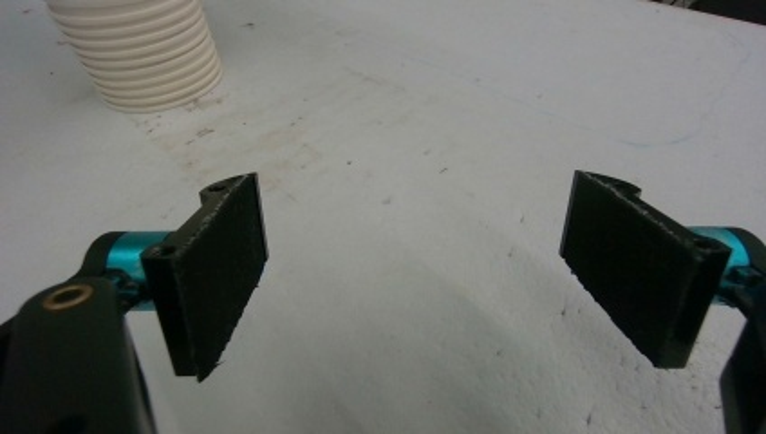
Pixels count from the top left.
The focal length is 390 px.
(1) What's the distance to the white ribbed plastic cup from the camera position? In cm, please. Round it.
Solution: 20 cm.
